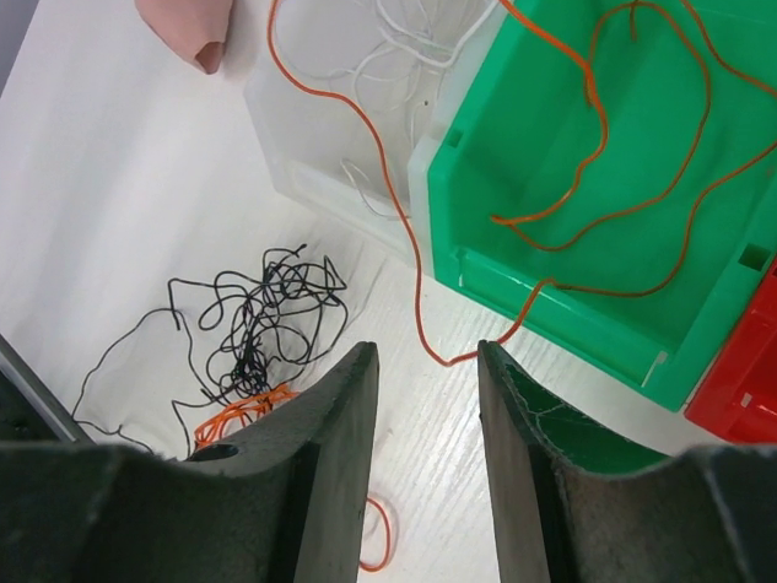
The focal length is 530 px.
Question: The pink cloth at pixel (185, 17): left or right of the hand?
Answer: Left

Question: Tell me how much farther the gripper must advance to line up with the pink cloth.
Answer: Approx. 0.284 m

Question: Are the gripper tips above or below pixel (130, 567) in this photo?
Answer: Above

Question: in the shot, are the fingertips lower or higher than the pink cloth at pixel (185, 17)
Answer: Lower

